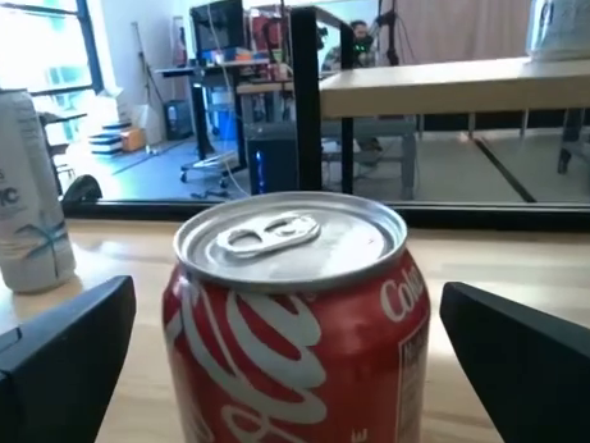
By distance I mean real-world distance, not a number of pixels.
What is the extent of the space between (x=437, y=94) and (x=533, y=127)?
17.489ft

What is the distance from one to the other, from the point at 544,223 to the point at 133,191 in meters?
3.544

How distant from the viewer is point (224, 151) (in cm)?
396.9

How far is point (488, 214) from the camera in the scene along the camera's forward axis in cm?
39.4

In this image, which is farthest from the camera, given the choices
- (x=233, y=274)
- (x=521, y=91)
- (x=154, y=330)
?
(x=154, y=330)

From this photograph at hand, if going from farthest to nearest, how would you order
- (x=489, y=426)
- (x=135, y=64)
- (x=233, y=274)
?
(x=135, y=64), (x=489, y=426), (x=233, y=274)

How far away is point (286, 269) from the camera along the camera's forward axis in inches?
3.12

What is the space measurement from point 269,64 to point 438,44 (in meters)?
2.139

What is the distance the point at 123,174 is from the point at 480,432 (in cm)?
430.5

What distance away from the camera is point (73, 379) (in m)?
0.074

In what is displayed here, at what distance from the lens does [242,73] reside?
3.410 m

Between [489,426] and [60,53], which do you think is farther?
[60,53]

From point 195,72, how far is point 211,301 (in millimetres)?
3636

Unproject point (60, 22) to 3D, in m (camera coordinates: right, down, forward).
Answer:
(-2.459, -2.092, 4.146)

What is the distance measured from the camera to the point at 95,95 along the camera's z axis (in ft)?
15.649

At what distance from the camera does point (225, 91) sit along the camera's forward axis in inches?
142.61

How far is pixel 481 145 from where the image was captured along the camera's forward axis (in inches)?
167.21

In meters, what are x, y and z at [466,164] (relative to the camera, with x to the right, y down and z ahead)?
(1.472, -0.493, 3.744)

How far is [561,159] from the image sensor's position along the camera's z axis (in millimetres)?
3467

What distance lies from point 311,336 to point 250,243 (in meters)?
0.027

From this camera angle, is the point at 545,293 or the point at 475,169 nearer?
the point at 545,293

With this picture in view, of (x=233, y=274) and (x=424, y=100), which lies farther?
(x=424, y=100)

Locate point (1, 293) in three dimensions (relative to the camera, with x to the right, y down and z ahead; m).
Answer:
(-0.242, 0.060, 0.320)
